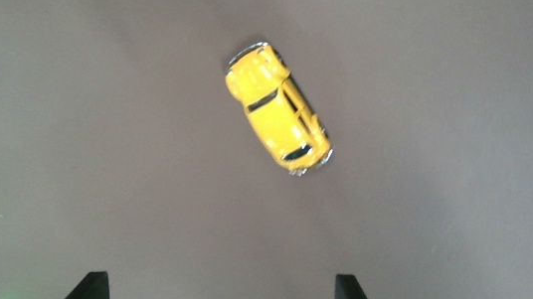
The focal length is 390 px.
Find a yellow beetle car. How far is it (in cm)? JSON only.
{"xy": [291, 131], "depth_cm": 29.4}
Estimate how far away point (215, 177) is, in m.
0.363
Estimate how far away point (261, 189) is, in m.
0.355
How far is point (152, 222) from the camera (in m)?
0.399
